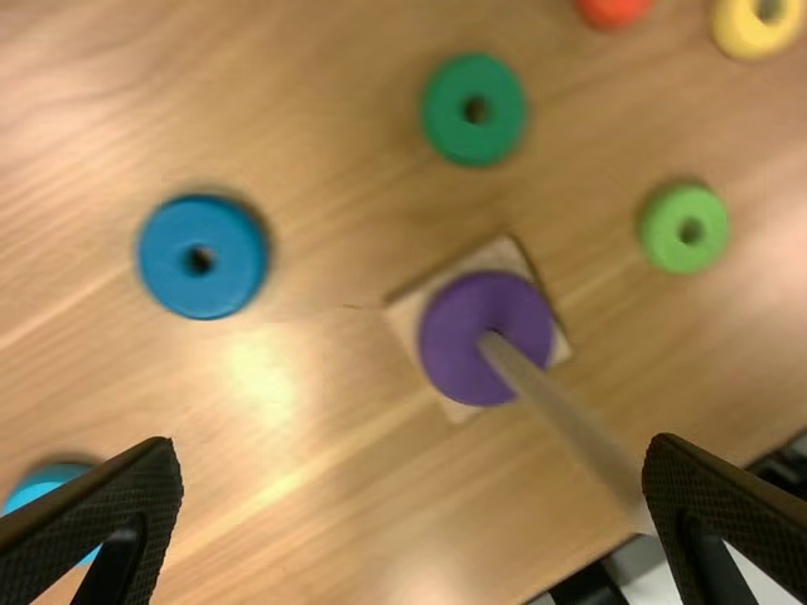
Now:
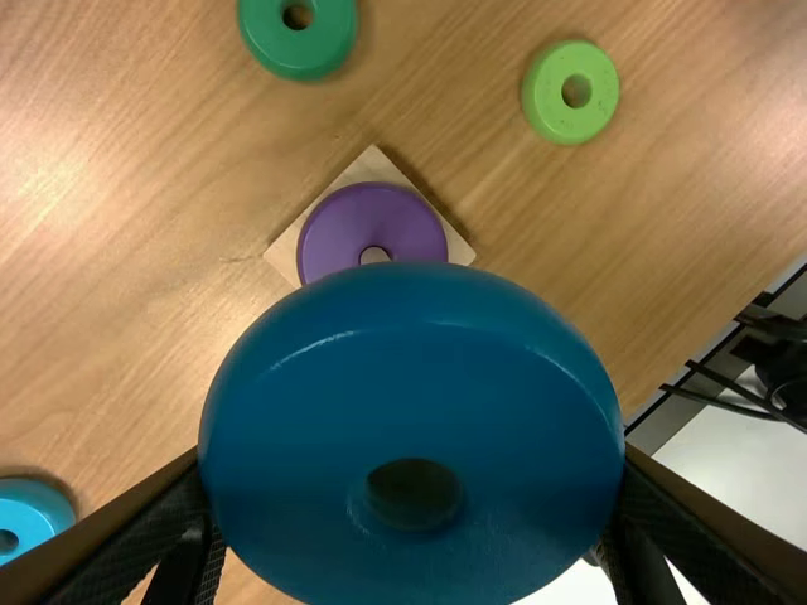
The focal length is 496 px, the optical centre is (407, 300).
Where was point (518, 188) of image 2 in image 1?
[615, 298]
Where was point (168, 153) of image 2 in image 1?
[320, 197]
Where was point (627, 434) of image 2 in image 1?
hidden
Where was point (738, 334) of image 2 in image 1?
[763, 463]
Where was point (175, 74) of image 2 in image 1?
[348, 131]
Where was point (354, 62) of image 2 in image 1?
[506, 158]
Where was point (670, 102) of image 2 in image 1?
[759, 254]
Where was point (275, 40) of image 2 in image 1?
[452, 128]
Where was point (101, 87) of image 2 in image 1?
[280, 126]
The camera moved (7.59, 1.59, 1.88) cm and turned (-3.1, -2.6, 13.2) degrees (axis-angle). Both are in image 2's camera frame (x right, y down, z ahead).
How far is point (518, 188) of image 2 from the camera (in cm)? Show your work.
Same point in image 1: (615, 298)
Lens distortion: small
Corrected for the turn = (615, 298) rotated by (3.1, 2.6, -13.2) degrees = (634, 220)
Shift in x = 634 - 518 = 116 px
Pixels from centre = 634 - 407 = 227 px
Depth = (focal length * move right - pixels from centre * move ahead) / shift = (496 * 7.59 - 227 * 1.88) / 116 = (3764.64 - 426.76) / 116 = 3337.88 / 116 = 28.8 cm
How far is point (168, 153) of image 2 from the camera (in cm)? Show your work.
Same point in image 1: (320, 197)
Lens distortion: small
Corrected for the turn = (320, 197) rotated by (3.1, 2.6, -13.2) degrees = (318, 190)
Shift in x = 318 - 168 = 150 px
Pixels from centre = 318 - 407 = -89 px
Depth = (focal length * move right - pixels from centre * move ahead) / shift = (496 * 7.59 - (-89) * 1.88) / 150 = (3764.64 - (-167.32)) / 150 = 3931.96 / 150 = 26.2 cm
